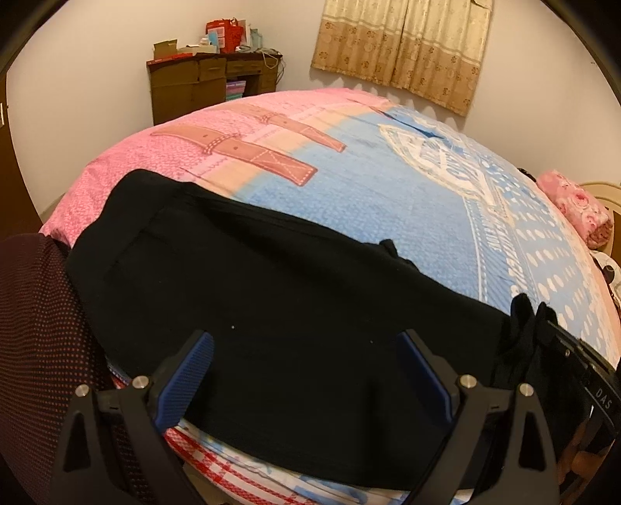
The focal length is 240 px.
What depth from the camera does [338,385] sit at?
0.12m

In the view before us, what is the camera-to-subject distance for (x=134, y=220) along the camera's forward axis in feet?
0.55

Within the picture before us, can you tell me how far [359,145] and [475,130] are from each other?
2202 millimetres

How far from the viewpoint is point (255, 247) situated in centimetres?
17.0

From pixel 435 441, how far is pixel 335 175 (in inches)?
11.11

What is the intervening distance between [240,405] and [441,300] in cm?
15.4

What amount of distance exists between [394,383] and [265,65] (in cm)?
248.6

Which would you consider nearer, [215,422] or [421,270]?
[215,422]

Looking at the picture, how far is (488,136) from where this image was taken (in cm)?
148.8

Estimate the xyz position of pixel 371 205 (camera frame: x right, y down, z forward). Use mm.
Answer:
(73, -65, 244)

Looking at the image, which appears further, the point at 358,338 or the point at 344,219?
the point at 344,219

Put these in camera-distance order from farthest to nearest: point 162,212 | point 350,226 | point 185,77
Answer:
point 185,77
point 350,226
point 162,212

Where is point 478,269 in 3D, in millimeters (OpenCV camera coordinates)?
(191, 4, 209)

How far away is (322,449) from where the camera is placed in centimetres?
10.3

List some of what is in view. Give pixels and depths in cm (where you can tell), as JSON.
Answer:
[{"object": "black fabric pants", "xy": [280, 311], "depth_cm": 14.7}, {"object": "beige patterned curtain", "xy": [404, 47]}]

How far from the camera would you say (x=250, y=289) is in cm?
15.3

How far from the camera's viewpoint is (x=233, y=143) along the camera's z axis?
27.5 cm

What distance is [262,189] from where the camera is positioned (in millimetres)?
232
